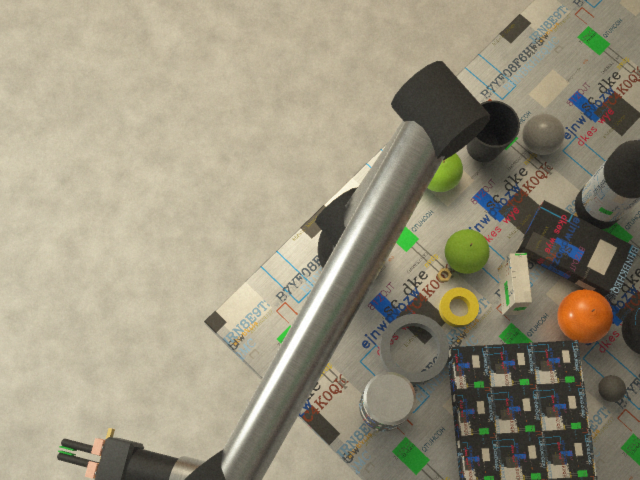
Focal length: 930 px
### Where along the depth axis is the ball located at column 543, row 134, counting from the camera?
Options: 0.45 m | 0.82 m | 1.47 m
1.47 m

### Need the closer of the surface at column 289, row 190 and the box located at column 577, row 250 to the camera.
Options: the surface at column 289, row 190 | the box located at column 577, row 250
the box located at column 577, row 250

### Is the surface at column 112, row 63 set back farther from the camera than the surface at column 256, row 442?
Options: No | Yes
Yes

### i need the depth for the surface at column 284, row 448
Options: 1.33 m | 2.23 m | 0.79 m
2.23 m

